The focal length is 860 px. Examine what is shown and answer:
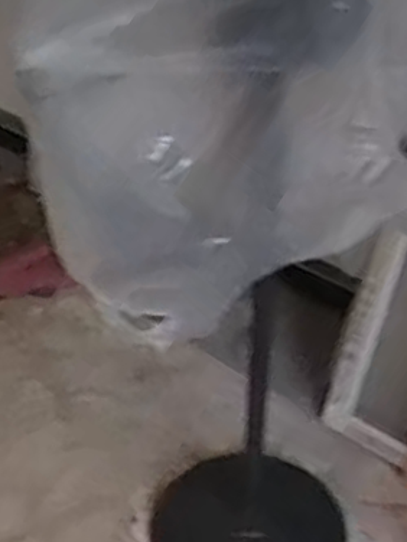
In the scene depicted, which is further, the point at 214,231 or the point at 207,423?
the point at 207,423

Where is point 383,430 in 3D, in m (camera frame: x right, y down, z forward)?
(0.364, 0.323, 1.739)

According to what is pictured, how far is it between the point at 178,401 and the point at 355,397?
1.271ft

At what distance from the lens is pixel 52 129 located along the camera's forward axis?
1.162 meters

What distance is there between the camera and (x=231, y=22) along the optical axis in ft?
3.973

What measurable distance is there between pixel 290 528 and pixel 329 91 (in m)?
0.883

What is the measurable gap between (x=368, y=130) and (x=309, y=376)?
819 millimetres

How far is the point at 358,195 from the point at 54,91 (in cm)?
43.9

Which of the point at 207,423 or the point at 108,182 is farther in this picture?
the point at 207,423

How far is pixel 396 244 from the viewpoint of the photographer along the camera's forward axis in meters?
1.624

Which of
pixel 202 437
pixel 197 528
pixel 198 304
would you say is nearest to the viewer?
pixel 198 304

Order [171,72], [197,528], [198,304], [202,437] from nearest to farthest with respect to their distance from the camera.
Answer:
[171,72]
[198,304]
[197,528]
[202,437]

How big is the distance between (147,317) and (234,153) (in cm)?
28.6

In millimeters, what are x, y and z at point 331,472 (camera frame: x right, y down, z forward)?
(258, 408, 1734)

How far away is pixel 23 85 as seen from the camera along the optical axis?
116.2cm

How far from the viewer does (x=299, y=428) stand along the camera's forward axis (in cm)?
180.3

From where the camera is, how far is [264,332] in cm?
182.0

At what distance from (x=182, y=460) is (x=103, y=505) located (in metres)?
0.196

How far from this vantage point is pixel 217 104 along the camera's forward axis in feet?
3.678

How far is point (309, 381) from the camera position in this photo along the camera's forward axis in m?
1.866

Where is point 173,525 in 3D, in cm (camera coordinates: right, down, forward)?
(-5.5, 47.6, 159.4)

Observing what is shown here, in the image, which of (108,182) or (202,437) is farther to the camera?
(202,437)

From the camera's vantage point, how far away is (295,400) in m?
1.830
